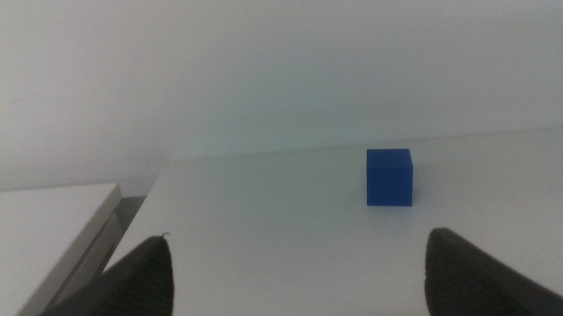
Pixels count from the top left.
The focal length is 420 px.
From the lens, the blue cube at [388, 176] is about 46.8 cm away.
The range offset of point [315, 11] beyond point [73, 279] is 10.6 cm.
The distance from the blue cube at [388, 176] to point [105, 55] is 43.6 cm.
